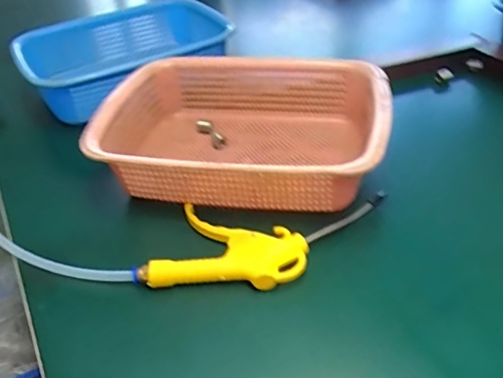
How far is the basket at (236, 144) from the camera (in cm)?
53.6
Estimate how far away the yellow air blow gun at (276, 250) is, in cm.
44.7
